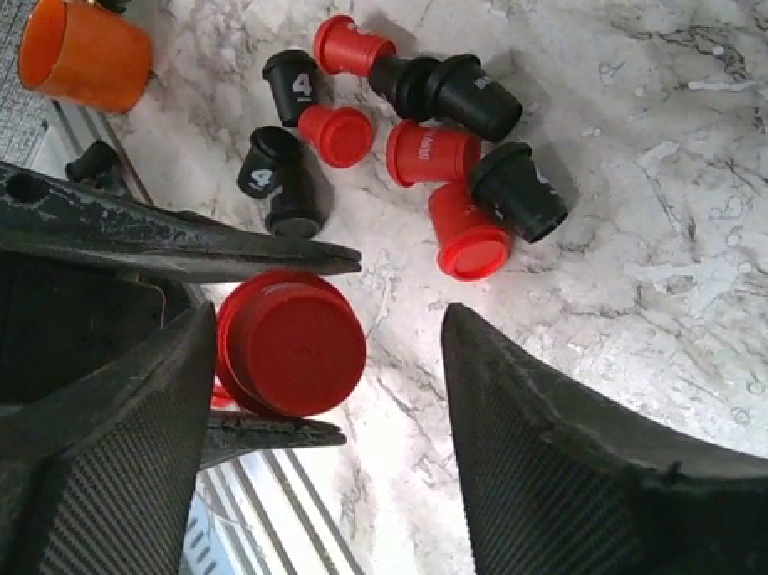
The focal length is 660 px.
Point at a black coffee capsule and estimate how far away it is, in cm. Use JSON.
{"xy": [508, 186], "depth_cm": 30.2}
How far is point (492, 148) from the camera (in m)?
0.342
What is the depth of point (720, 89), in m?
0.275
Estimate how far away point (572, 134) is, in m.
0.316
